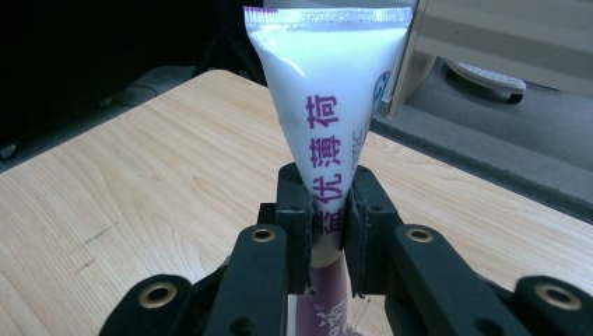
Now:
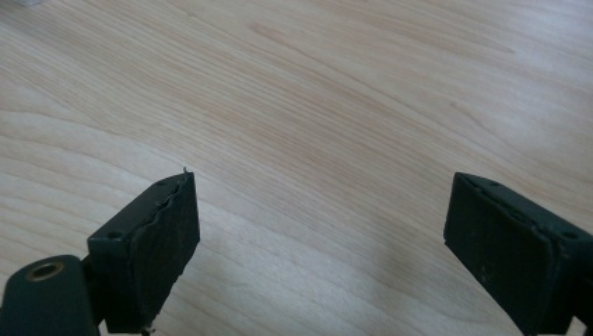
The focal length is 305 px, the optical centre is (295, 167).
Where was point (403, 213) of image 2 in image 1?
out of view
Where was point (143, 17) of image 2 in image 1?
out of view
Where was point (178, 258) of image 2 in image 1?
on the gripper
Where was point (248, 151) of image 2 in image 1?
out of view
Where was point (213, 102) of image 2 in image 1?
out of view
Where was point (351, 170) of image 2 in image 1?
out of view
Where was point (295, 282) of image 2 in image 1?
out of view
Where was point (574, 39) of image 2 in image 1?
out of view
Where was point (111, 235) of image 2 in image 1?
on the gripper
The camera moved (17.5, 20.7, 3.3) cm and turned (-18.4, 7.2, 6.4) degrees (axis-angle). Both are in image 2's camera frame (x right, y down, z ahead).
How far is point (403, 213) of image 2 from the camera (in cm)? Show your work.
Same point in image 1: out of view, so can't triangulate
Depth by eye ≈ 12.6 cm
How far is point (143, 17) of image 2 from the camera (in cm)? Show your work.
Same point in image 1: out of view, so can't triangulate
Depth by eye ≈ 17.2 cm
